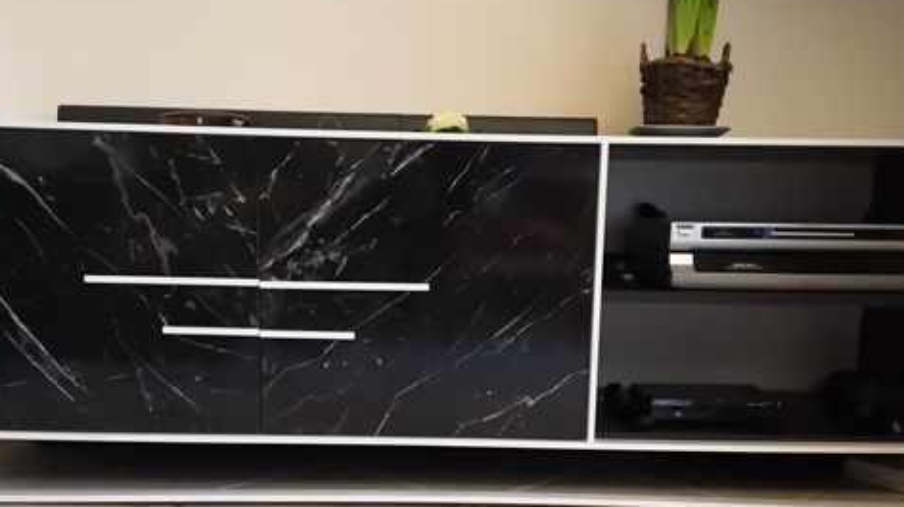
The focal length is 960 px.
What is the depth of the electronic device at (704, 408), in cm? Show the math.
Edges: (603, 405), (785, 407)
Real size ≈ 30.9 cm
Size in the image = sqrt((785 - 603)^2 + (407 - 405)^2) = 182 px
Distance from the camera = focal length * real size / size in the image = 960 * 30.9 / 182 = 163.0 cm
